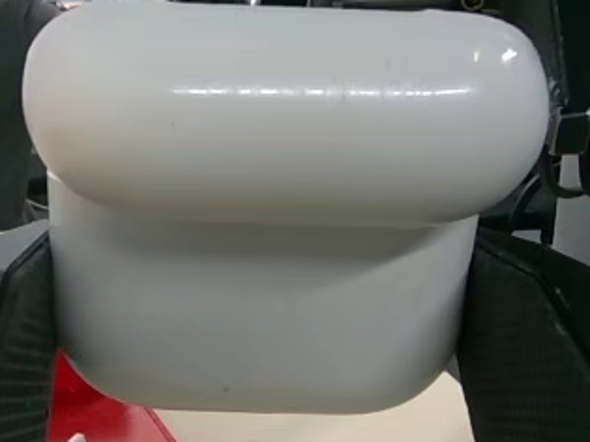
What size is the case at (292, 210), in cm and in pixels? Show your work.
Real size: about 4.8 cm
Opposite edges: (50, 201), (477, 217)
Size in pixels = sqrt((477 - 50)^2 + (217 - 201)^2) = 427 px
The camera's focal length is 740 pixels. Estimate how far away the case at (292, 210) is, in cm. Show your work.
Depth = focal length * real size / size in pixels = 740 * 4.8 / 427 = 8.3 cm
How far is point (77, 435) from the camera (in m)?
0.29
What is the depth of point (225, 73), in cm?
7.2
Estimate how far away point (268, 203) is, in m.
0.07
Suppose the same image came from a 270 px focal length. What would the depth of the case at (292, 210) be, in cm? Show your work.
Depth = focal length * real size / size in pixels = 270 * 4.8 / 427 = 3.0 cm
